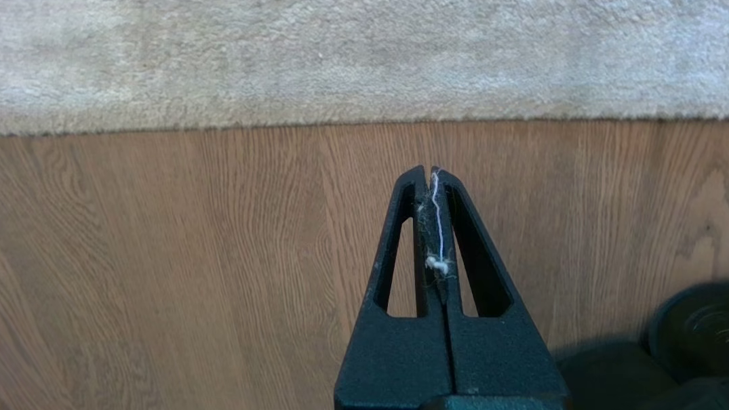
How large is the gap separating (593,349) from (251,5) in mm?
528

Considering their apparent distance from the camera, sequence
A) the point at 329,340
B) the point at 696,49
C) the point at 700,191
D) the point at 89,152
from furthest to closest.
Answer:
the point at 329,340, the point at 89,152, the point at 700,191, the point at 696,49

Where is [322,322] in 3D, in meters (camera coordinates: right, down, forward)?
(-0.051, 0.145, 0.548)

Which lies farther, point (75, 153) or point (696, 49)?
point (75, 153)

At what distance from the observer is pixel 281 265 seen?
0.518m

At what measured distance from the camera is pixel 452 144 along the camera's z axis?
43.8 cm

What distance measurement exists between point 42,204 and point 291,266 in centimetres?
29.0

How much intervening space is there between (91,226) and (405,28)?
415 mm

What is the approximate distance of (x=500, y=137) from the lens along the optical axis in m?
0.430

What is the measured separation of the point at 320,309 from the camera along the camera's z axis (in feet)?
1.773

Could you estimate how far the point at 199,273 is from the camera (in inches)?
21.03

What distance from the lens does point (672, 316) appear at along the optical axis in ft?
1.566

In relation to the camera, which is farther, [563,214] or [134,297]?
[134,297]

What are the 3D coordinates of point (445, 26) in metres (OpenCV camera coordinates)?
(0.071, -0.156, 0.385)

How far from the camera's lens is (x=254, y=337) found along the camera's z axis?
567mm

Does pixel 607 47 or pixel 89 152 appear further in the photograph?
pixel 89 152

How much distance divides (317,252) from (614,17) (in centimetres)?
37.0

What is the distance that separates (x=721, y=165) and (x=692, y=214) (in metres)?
0.057

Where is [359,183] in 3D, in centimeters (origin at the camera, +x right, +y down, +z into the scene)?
(-0.5, -2.2, 46.5)

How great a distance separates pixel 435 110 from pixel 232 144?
208mm

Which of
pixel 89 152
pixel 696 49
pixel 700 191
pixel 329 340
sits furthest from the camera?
pixel 329 340

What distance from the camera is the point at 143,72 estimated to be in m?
0.429

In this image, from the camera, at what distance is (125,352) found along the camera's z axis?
601 millimetres
